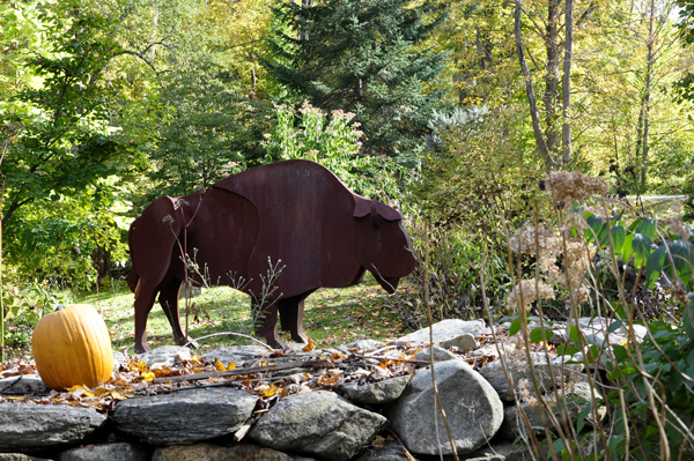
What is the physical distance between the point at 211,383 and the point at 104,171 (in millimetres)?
6319

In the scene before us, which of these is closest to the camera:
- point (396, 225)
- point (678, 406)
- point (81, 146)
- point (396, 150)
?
point (678, 406)

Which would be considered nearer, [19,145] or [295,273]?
[295,273]

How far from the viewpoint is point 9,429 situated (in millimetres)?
2822

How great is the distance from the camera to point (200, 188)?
17.0 ft

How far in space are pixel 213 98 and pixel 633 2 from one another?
47.0 feet

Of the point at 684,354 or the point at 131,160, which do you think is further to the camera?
the point at 131,160

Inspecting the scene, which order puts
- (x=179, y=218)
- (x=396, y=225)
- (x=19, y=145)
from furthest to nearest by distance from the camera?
(x=19, y=145) → (x=179, y=218) → (x=396, y=225)

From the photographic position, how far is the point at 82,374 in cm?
327

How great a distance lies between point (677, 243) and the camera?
1494mm

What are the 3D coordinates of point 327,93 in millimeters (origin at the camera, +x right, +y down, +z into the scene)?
(-590, -4257, 17672)

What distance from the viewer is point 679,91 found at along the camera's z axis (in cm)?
970

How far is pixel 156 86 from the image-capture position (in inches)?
642

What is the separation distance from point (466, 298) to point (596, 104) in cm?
1431

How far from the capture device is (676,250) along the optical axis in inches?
58.5

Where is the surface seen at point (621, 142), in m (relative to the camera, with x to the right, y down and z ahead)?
(10.51, -3.36, 21.86)

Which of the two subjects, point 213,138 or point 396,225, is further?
point 213,138

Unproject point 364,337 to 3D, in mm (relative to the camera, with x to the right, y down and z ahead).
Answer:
(225, 1348, 7160)

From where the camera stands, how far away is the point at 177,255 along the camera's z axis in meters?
5.50

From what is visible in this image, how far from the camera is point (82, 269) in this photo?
1016 centimetres

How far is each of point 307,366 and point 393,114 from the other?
14938 mm

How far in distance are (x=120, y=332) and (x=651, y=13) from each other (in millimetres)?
17673

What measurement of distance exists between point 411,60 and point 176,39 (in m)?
8.78
